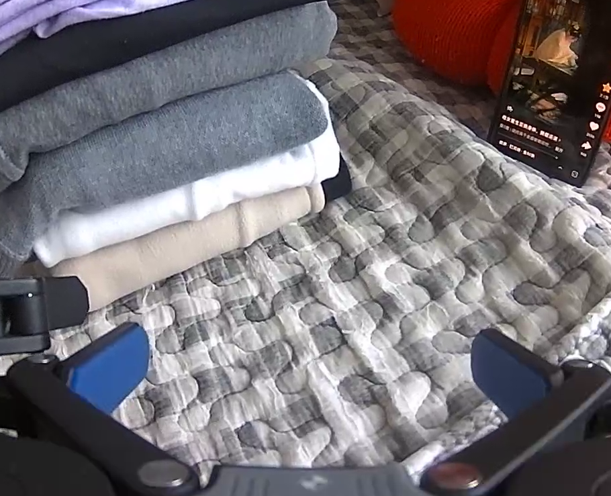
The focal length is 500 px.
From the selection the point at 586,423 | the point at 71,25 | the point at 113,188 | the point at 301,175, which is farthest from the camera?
the point at 301,175

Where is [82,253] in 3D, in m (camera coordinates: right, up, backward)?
(-0.101, -0.004, -0.211)

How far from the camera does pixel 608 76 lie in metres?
0.236

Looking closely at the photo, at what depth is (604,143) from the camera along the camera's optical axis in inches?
11.87

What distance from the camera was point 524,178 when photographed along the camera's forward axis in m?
0.243

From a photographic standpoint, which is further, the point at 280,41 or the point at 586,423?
the point at 280,41

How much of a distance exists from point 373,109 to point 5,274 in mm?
225

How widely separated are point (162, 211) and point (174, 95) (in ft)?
0.175

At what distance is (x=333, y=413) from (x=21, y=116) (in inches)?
6.85

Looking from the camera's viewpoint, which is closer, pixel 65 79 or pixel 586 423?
pixel 586 423

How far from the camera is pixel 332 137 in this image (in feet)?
0.800

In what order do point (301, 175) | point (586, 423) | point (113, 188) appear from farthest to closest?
1. point (301, 175)
2. point (113, 188)
3. point (586, 423)

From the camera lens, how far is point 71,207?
19.6 cm

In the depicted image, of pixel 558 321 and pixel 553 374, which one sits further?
pixel 558 321

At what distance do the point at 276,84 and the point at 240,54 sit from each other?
0.077 ft

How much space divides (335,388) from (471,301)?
0.075 metres

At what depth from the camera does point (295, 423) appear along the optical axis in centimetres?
19.8

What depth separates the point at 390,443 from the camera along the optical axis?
0.185 m

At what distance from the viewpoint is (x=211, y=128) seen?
0.203 meters

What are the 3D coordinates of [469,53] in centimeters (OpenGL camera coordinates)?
(11.2, 13.1, -31.0)

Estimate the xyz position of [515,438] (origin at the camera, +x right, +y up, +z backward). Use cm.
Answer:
(3.0, -2.8, -6.5)

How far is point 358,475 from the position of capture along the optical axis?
6.0 centimetres

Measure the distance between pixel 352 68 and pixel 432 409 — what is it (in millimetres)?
228
